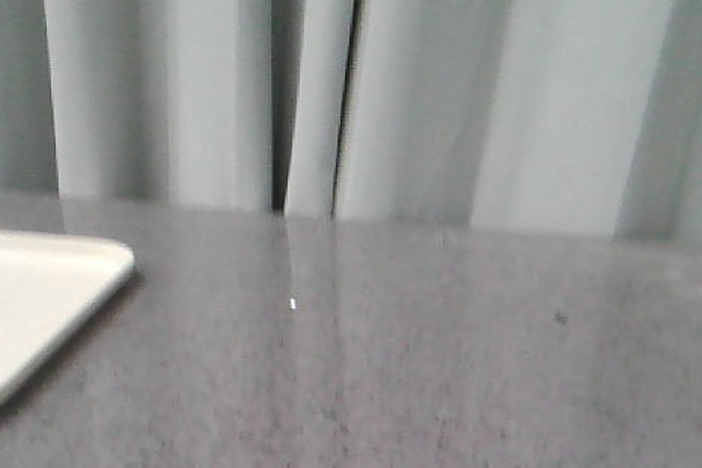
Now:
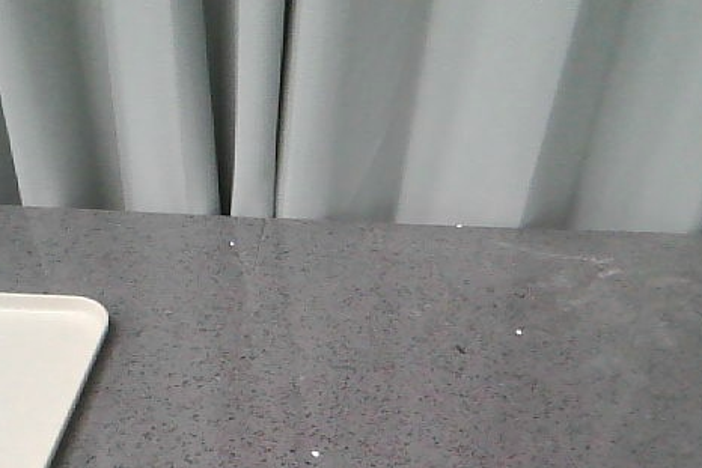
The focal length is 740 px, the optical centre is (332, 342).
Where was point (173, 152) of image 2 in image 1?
[227, 138]
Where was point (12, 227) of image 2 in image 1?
[43, 208]
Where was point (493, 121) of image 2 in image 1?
[583, 109]
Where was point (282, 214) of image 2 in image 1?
[341, 214]
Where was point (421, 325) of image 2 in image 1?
[507, 298]
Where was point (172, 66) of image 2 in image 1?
[233, 36]
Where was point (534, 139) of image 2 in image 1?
[631, 128]
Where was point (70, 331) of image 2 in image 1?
[86, 278]
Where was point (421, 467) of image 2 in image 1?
[523, 413]
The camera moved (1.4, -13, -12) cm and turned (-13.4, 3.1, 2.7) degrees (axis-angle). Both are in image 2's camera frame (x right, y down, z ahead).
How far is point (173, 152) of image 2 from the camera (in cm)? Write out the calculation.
Match in image 1: (227, 138)
Lens distortion: small
Without the rotation = (227, 138) rotated by (13.4, -3.1, -2.7) degrees = (158, -61)
Parallax in y = -61 - 152 = -213 px
Pixels from centre = -61 - 342 = -403 px
Depth = (focal length * move down - pixels from centre * move ahead) / parallax = (740 * (-13) - (-403) * (-12)) / (-213) = (-9620 - 4836) / (-213) = -14456 / (-213) = 67.9 cm
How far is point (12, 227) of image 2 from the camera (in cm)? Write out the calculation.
Match in image 1: (43, 208)
Lens distortion: small
Without the rotation = (43, 208) rotated by (13.4, -3.1, -2.7) degrees = (-39, 29)
Parallax in y = 29 - 227 = -198 px
Pixels from centre = 29 - 342 = -313 px
Depth = (focal length * move down - pixels from centre * move ahead) / parallax = (740 * (-13) - (-313) * (-12)) / (-198) = (-9620 - 3756) / (-198) = -13376 / (-198) = 67.6 cm
